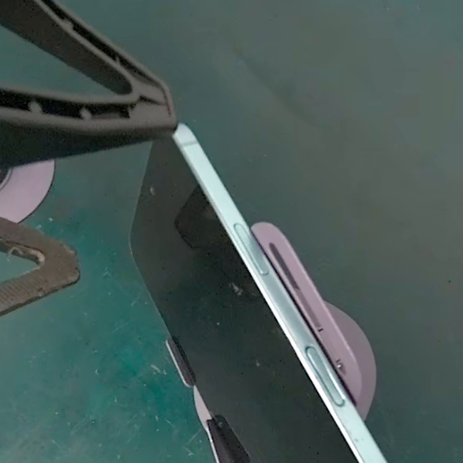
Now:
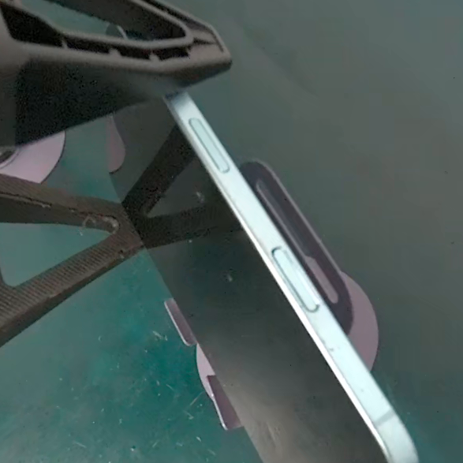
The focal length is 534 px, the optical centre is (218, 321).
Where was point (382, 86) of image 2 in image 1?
[379, 121]
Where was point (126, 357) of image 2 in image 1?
[124, 391]
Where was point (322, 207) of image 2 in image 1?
[320, 241]
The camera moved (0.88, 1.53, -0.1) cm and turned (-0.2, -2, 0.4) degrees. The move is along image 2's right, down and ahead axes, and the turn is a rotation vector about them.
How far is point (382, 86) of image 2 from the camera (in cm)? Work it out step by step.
In image 1: (379, 121)
Lens distortion: small, but non-square pixels can throw off triangulation
Depth by eye ≈ 28.7 cm
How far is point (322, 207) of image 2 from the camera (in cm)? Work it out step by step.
In image 1: (320, 241)
Lens distortion: small, but non-square pixels can throw off triangulation
Depth by eye ≈ 27.4 cm
